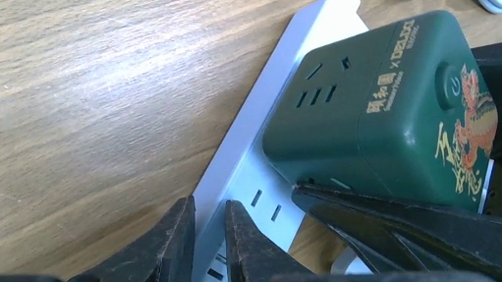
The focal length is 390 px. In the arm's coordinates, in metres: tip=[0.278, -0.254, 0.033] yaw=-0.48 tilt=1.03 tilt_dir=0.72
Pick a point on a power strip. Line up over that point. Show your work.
Power strip: pixel (238, 174)
Going straight down, the gripper lands at: (209, 206)
Gap right in the image ≈ 0.011 m
Gap up in the image ≈ 0.013 m
Image right, in the arm's axes = (cos(yaw), sin(yaw)) = (cos(-0.48), sin(-0.48)) = (0.887, -0.462)
Image up, in the arm's axes = (-sin(yaw), cos(yaw)) = (0.462, 0.887)
Move = gap right × image right + gap up × image up = 0.011 × (0.887, -0.462) + 0.013 × (0.462, 0.887) = (0.016, 0.006) m
Target = tip + move = (0.278, -0.254) + (0.016, 0.006) = (0.294, -0.248) m
Length of the move = √(0.016² + 0.006²) = 0.017 m
Already lined up (within 0.02 m)? 0.017 < 0.02, so yes
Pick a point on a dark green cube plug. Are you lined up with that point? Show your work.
Dark green cube plug: pixel (386, 112)
Going straight down, the gripper lands at: (209, 206)
Gap right in the image ≈ 0.020 m
Gap up in the image ≈ 0.029 m
Image right, in the arm's axes = (cos(yaw), sin(yaw)) = (cos(-0.48), sin(-0.48)) = (0.887, -0.462)
Image up, in the arm's axes = (-sin(yaw), cos(yaw)) = (0.462, 0.887)
Move = gap right × image right + gap up × image up = 0.020 × (0.887, -0.462) + 0.029 × (0.462, 0.887) = (0.031, 0.016) m
Target = tip + move = (0.278, -0.254) + (0.031, 0.016) = (0.309, -0.238) m
Length of the move = √(0.031² + 0.016²) = 0.035 m
Lined up (within 0.02 m)? 0.035 ≥ 0.02, so no
